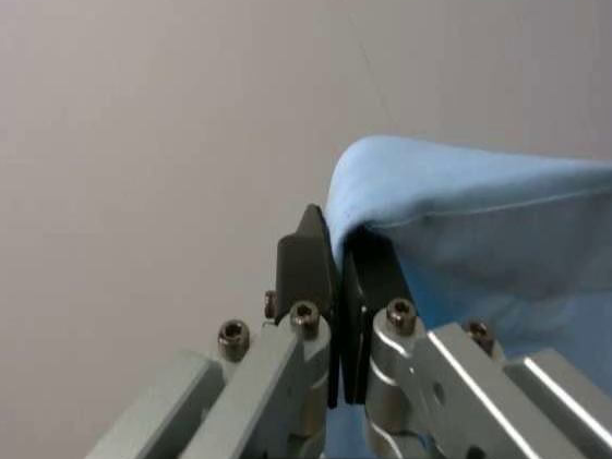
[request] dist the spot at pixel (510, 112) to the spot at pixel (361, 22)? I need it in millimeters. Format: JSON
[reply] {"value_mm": 292}
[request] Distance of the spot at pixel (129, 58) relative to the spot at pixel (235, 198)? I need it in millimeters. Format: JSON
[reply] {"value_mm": 292}
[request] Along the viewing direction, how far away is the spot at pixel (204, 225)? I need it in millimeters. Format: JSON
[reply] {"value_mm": 732}
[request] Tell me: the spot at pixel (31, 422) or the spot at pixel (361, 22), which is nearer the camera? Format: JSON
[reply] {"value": "spot at pixel (361, 22)"}
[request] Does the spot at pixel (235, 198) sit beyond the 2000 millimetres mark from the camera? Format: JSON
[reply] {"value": false}
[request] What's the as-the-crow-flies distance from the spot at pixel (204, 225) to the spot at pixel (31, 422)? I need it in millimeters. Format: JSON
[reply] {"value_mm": 602}
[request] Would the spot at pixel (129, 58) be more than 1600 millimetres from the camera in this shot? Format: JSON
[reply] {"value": false}
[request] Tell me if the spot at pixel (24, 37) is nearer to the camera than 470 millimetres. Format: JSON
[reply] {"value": false}
